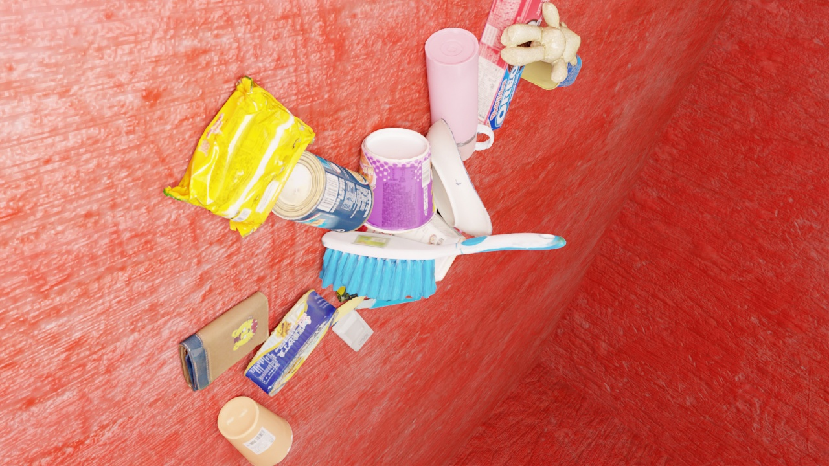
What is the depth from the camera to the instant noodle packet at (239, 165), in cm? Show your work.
Edges: (250, 77), (169, 196)
Real size across the view ≈ 13.4 cm
Size in pixels = √((250 - 169)² + (196 - 77)²) = 144 px
Focal length ≈ 590 px
Distance = focal length × real size / size in pixels = 590 × 13.4 / 144 = 54.9 cm
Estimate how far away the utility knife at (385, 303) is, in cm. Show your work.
Edges: (361, 302), (419, 299)
Real size across the view ≈ 10.3 cm
Size in pixels = √((419 - 361)² + (302 - 299)²) = 58 px
Distance = focal length × real size / size in pixels = 590 × 10.3 / 58 = 104.8 cm
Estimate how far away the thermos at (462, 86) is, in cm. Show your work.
Edges: (445, 28), (466, 159)
Real size across the view ≈ 17.7 cm
Size in pixels = √((466 - 445)² + (159 - 28)²) = 133 px
Distance = focal length × real size / size in pixels = 590 × 17.7 / 133 = 78.5 cm
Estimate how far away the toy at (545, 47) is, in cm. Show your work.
Edges: (515, 24), (561, 82)
Real size across the view ≈ 9.9 cm
Size in pixels = √((561 - 515)² + (82 - 24)²) = 74 px
Distance = focal length × real size / size in pixels = 590 × 9.9 / 74 = 78.9 cm
